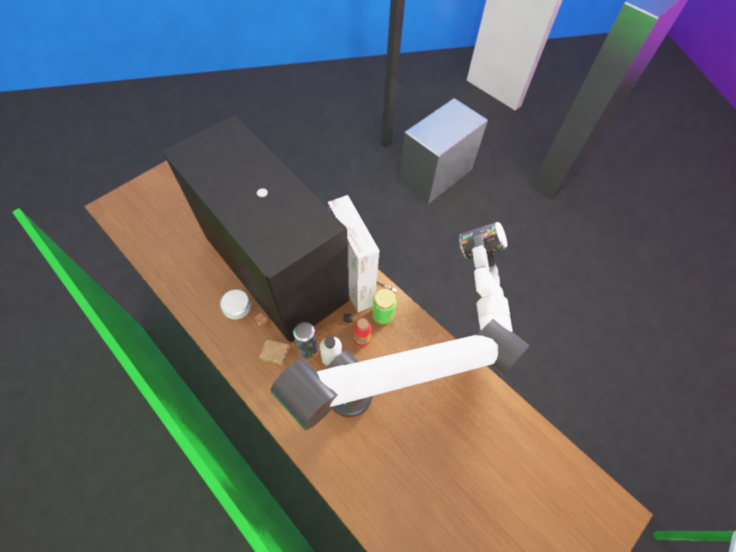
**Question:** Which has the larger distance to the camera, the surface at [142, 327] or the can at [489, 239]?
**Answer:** the surface at [142, 327]

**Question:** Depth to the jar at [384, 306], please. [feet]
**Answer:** roughly 4.0 feet

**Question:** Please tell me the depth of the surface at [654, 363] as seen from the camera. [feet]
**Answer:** roughly 6.9 feet

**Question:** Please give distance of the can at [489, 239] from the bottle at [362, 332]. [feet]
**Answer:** roughly 1.4 feet

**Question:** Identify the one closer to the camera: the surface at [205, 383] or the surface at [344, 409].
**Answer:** the surface at [344, 409]

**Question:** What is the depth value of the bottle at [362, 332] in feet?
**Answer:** roughly 3.9 feet

